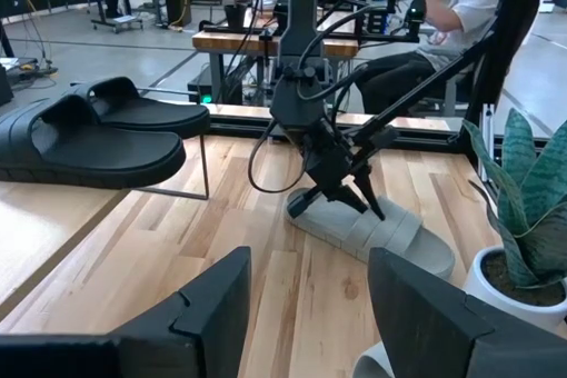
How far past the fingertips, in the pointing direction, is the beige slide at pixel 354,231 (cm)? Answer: The beige slide at pixel 354,231 is 34.5 centimetres ahead.
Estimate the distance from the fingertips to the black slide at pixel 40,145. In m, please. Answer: Something like 0.378 metres.
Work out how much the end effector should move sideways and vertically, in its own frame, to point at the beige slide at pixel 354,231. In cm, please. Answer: Move the gripper 8.3 centimetres right and 14.5 centimetres down.
